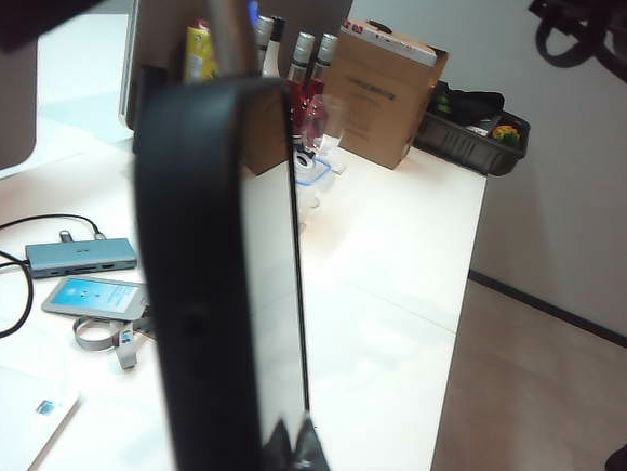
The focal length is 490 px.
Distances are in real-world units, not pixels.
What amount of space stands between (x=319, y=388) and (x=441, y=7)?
1.88 meters

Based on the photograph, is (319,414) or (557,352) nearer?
(319,414)

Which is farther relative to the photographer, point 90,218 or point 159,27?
point 159,27

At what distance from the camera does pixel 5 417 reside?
0.43 meters

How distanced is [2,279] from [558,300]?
236.4 cm

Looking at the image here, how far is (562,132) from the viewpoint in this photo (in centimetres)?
203.5

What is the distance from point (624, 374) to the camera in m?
2.14

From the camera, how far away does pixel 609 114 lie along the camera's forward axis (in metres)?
1.94

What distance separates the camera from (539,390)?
1.88 metres

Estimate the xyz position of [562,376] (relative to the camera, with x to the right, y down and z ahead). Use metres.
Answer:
(1.025, 0.579, 2.001)

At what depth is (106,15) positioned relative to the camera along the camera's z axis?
1746 millimetres

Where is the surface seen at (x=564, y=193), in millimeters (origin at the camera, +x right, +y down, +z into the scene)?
(1100, -184, 2138)

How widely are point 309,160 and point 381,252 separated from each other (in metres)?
0.21

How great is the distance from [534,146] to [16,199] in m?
1.98

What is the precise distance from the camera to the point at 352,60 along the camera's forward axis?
1210mm

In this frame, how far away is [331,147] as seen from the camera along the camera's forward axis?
0.98m

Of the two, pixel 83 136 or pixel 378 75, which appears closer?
pixel 83 136
